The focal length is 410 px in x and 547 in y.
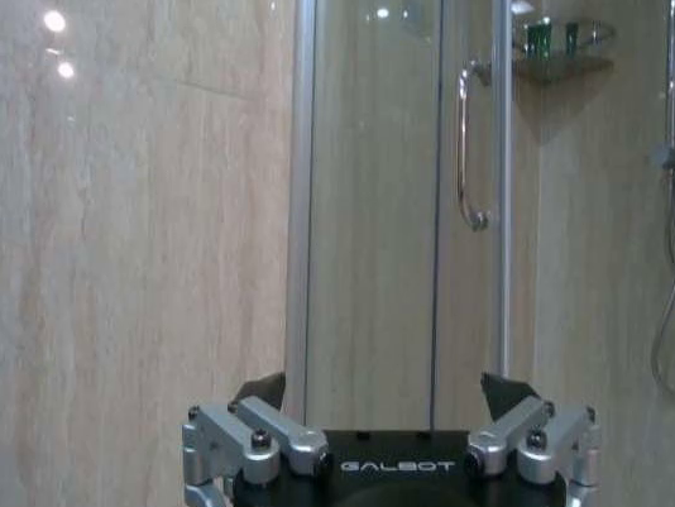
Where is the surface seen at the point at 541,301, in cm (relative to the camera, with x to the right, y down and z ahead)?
(63.8, 11.2, 123.7)

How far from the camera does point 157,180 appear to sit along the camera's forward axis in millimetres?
713

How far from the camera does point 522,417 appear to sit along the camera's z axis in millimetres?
146

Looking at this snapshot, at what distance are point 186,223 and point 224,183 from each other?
0.09 m

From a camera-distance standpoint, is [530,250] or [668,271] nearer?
[668,271]

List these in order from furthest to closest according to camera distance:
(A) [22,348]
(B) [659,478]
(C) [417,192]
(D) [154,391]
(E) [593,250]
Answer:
(E) [593,250] → (B) [659,478] → (D) [154,391] → (A) [22,348] → (C) [417,192]

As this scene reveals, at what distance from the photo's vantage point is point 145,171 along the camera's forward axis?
0.70 metres

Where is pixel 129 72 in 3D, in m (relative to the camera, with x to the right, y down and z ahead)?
(-0.339, -0.223, 0.690)

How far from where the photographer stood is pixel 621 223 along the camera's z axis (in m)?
1.05

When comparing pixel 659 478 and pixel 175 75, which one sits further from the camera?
pixel 659 478

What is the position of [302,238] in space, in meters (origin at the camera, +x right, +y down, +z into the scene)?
(-0.067, -0.023, 0.816)

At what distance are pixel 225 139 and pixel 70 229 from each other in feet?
0.88

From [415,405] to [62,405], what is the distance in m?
0.54

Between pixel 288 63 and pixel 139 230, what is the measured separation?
36.9 cm

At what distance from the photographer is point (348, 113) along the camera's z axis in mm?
738

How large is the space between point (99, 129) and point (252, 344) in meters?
0.37

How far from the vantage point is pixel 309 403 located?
31.56 inches

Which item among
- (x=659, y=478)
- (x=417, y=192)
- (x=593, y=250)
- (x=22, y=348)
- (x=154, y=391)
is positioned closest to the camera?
(x=417, y=192)

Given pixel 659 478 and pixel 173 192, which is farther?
pixel 659 478

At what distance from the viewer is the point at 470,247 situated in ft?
1.62

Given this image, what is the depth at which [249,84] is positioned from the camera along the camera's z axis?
0.79m

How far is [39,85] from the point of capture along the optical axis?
0.63 m

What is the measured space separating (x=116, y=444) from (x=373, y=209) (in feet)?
1.66
